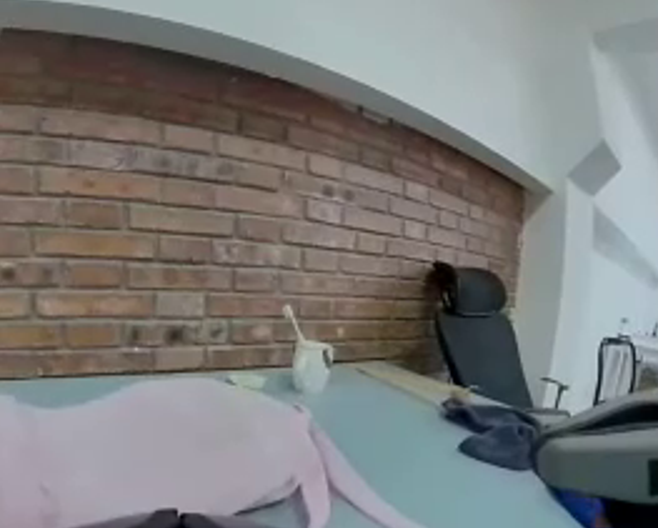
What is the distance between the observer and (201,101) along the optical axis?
771mm

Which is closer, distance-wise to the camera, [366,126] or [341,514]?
[341,514]

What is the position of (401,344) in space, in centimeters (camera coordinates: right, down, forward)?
(23.1, 24.1, 121.7)

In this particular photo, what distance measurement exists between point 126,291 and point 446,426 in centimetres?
64.5

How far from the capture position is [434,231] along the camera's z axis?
1306 mm

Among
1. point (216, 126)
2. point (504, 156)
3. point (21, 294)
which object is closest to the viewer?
point (21, 294)

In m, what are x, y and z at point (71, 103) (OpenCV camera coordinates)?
(-0.453, -0.331, 0.590)

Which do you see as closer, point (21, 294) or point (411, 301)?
point (21, 294)

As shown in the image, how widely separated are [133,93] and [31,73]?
8.08 inches

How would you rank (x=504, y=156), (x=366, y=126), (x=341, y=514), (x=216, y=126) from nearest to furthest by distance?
1. (x=341, y=514)
2. (x=216, y=126)
3. (x=366, y=126)
4. (x=504, y=156)

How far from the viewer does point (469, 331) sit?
1152mm

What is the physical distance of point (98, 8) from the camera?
0.510 m

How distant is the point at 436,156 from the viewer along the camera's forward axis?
1.316 meters

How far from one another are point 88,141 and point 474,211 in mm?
1294

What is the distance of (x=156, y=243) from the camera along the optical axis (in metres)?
0.704

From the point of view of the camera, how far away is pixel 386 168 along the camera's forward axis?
3.767ft

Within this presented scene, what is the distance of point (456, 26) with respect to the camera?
118.3 cm

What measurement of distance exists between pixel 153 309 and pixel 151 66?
51.1 cm

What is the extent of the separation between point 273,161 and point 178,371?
52.9cm

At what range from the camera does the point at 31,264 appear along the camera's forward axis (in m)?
0.538

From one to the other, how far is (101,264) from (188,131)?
337 millimetres

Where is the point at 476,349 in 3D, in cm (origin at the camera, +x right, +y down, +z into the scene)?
(43.6, 23.1, 113.6)

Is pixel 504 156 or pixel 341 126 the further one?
pixel 504 156
